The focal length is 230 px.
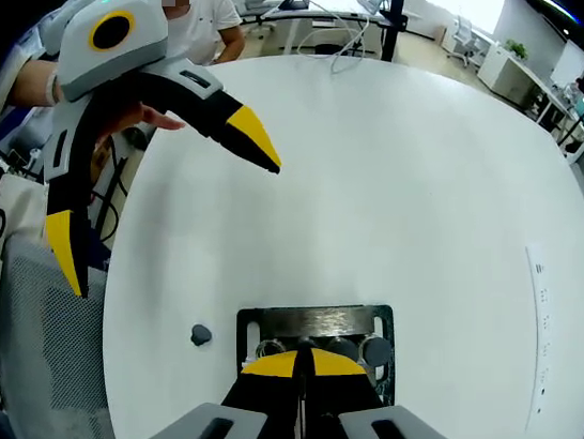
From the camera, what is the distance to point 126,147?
835 millimetres

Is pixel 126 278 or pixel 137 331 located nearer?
pixel 137 331

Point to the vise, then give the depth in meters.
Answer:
[314, 320], 0.143 meters

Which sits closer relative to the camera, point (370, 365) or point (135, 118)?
point (370, 365)

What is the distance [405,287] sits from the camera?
7.45 inches

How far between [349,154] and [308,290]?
0.169 meters

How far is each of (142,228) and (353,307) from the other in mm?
248

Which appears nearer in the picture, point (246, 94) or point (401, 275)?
point (401, 275)

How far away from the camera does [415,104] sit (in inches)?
12.73

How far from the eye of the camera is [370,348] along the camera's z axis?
0.376ft

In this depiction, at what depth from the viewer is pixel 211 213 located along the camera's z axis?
0.772ft

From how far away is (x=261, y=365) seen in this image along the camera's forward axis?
0.082 metres

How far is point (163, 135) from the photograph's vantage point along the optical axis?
0.309m

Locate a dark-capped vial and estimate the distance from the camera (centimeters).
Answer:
[375, 350], 11.4 centimeters

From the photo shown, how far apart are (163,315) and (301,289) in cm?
14.3

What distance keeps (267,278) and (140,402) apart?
20.6 centimetres

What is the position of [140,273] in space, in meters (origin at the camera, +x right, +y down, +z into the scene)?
(-0.170, 0.056, 0.207)

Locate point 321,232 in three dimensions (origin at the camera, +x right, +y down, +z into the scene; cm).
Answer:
(2.9, 1.3, 21.9)

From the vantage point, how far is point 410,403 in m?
0.136
